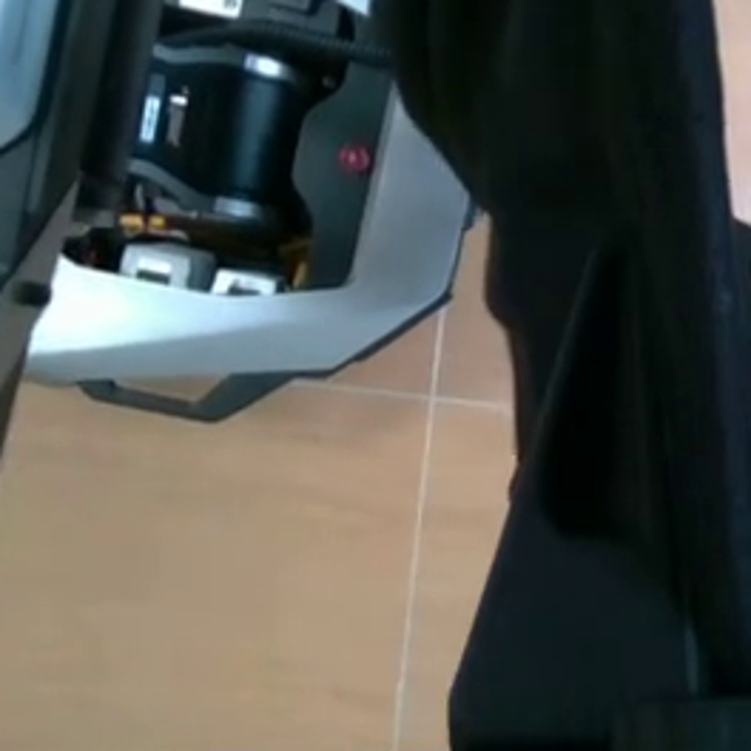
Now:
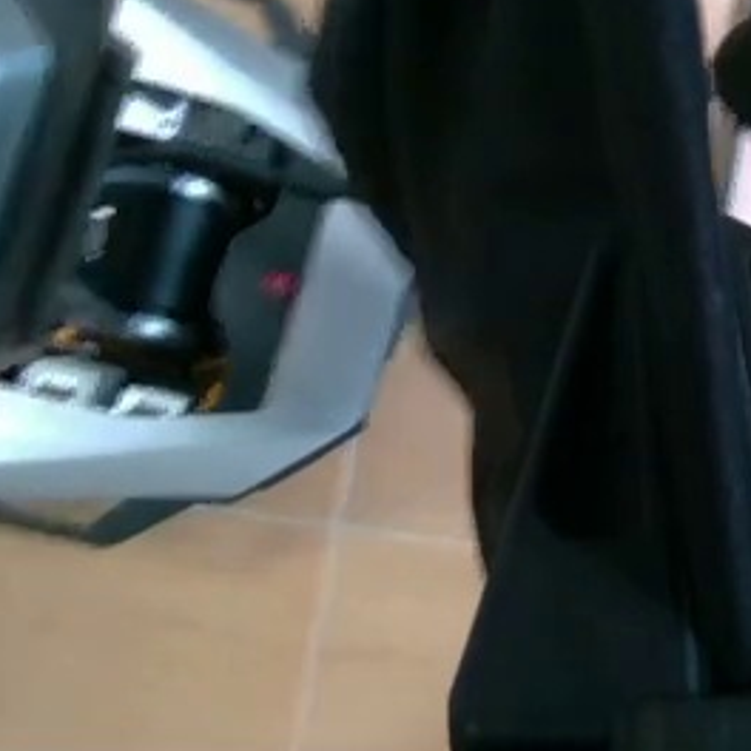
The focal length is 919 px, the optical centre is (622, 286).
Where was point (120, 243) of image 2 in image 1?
[197, 128]
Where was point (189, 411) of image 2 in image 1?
[280, 290]
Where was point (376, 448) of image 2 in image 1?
[464, 320]
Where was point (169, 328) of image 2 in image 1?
[252, 210]
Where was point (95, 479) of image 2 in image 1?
[199, 357]
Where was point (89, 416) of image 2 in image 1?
[187, 298]
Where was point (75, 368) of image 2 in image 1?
[168, 254]
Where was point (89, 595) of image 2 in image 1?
[206, 469]
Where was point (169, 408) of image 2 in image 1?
[261, 288]
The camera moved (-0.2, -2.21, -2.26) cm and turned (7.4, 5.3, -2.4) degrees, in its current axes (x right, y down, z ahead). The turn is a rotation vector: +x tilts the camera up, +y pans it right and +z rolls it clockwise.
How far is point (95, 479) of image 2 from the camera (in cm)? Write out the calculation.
In image 1: (199, 357)
Lens distortion: too large to triangulate
Depth ≈ 90.5 cm
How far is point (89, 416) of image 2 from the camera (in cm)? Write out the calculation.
In image 1: (187, 298)
Lens distortion: too large to triangulate
Depth ≈ 91.0 cm
